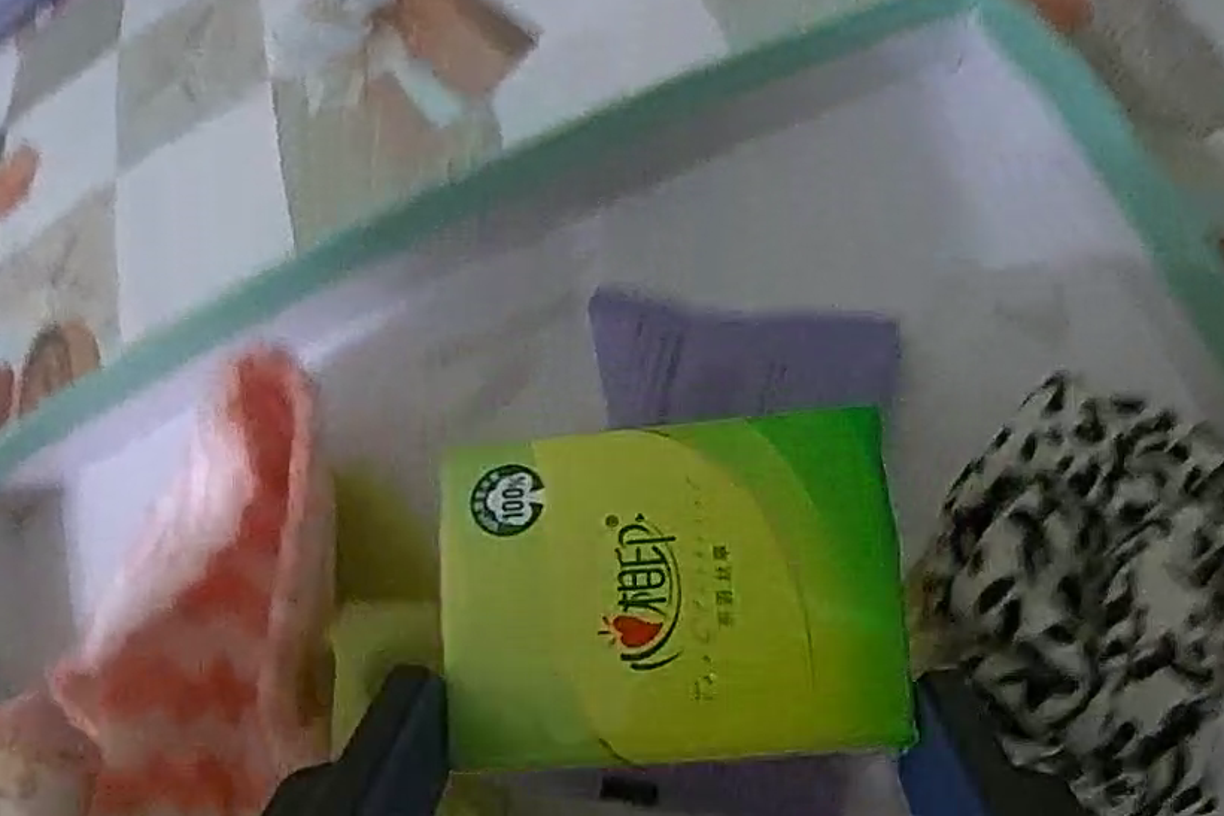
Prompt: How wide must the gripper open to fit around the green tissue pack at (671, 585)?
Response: 6.5 cm.

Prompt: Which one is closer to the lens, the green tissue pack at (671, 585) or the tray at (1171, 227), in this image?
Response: The green tissue pack.

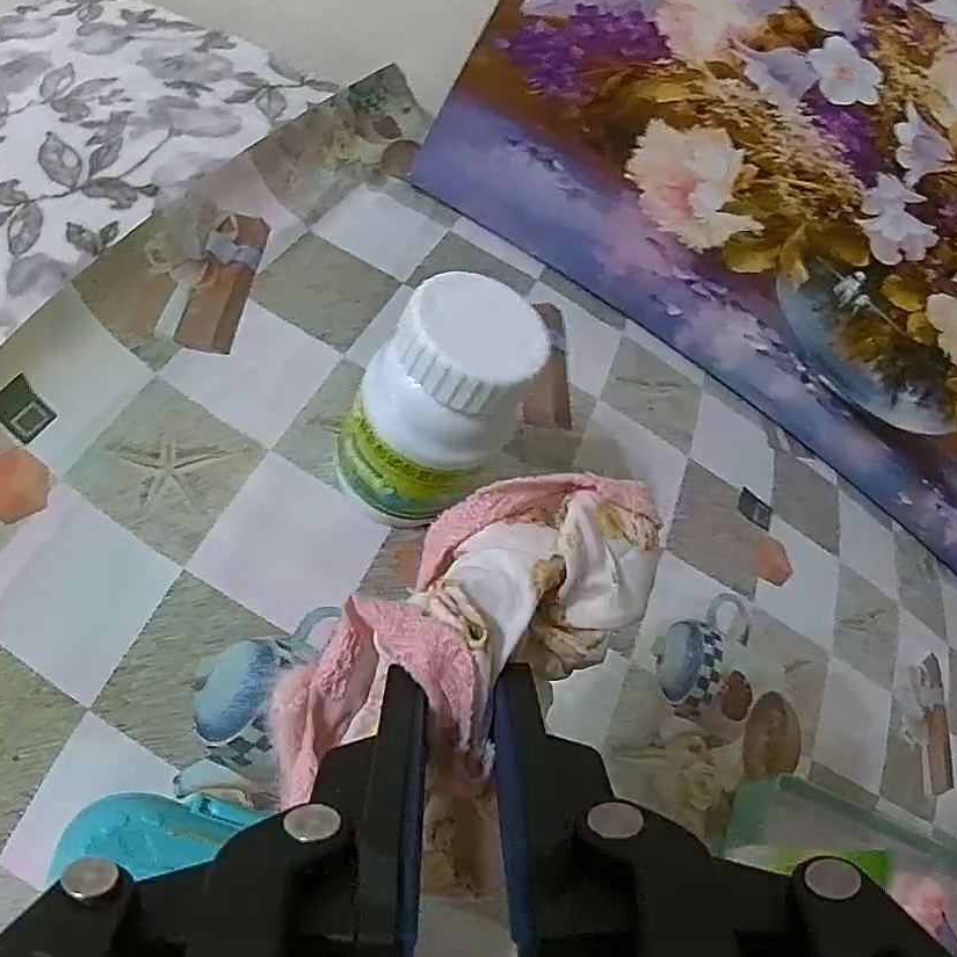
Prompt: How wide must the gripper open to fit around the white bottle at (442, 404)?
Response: 5.5 cm.

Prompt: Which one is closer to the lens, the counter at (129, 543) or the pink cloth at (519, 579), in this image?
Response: The pink cloth.

